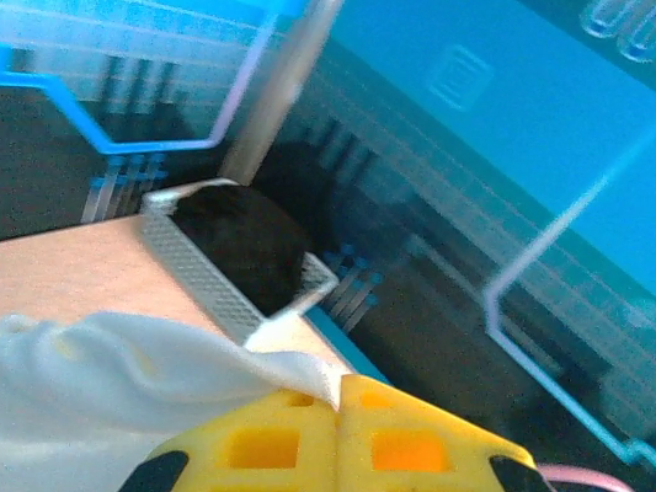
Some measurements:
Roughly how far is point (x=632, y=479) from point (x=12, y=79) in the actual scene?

0.940 metres

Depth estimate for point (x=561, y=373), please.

0.697 metres

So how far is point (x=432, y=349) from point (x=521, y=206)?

0.283 metres

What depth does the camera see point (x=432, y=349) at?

0.806 metres

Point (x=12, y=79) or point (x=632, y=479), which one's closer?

Point (x=12, y=79)

